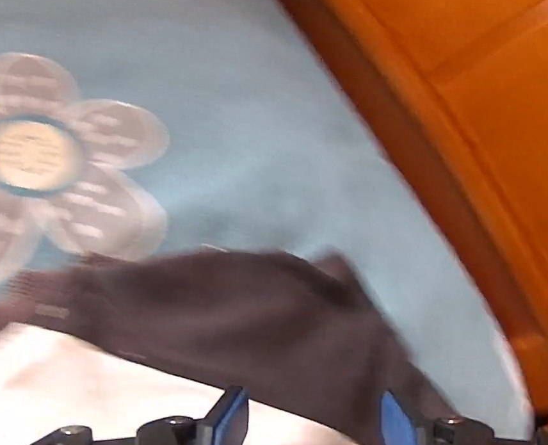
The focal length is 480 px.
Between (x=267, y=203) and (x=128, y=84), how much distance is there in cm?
12.7

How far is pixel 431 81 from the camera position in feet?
1.405

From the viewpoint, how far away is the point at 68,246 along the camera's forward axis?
0.757ft

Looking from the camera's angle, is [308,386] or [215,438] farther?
[308,386]

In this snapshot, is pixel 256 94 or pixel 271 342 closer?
pixel 271 342

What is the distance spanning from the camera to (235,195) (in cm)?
31.5

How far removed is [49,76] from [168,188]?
108mm

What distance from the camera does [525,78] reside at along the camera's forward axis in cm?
38.0

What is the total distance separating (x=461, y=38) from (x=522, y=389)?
1.199ft

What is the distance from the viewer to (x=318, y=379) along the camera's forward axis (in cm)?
22.6

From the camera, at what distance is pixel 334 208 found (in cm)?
37.3

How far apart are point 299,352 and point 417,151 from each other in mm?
290

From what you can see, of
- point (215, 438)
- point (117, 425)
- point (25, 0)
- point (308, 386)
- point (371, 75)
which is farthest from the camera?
point (371, 75)

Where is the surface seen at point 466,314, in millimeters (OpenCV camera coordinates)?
(184, 86, 426)

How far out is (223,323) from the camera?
0.715ft

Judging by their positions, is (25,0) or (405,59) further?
(405,59)

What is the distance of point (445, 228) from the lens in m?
0.462

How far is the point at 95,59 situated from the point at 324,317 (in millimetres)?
225

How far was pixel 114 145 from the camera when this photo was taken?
27.6 centimetres

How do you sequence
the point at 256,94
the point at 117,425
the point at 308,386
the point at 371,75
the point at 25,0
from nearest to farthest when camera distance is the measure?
the point at 117,425, the point at 308,386, the point at 25,0, the point at 256,94, the point at 371,75

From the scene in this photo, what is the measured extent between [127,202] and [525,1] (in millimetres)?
372

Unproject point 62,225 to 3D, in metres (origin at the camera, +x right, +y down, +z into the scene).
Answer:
(-0.111, -0.001, 0.234)

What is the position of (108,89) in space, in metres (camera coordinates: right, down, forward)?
(-0.108, -0.088, 0.291)
